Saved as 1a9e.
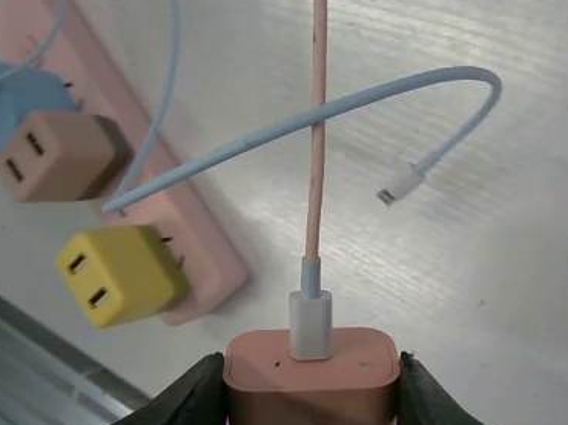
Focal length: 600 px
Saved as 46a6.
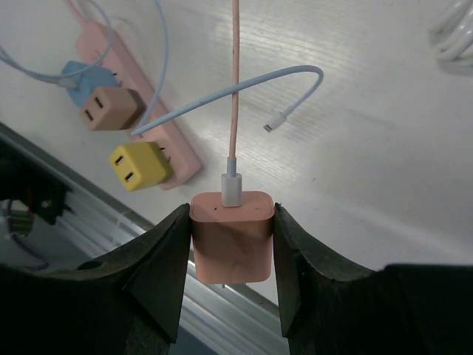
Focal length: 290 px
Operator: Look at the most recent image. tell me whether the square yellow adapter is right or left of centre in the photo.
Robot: left
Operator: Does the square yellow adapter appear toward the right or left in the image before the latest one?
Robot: left
